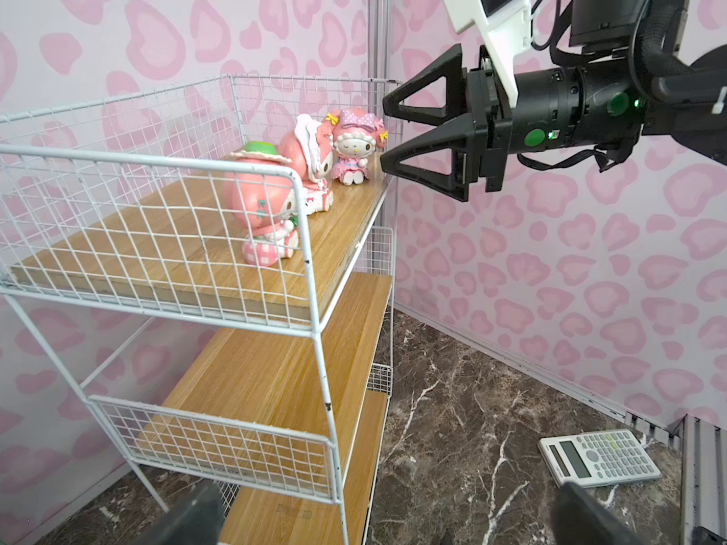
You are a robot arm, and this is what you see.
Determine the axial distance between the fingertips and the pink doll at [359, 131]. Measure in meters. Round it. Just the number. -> 0.26
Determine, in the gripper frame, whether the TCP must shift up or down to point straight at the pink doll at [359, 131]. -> up
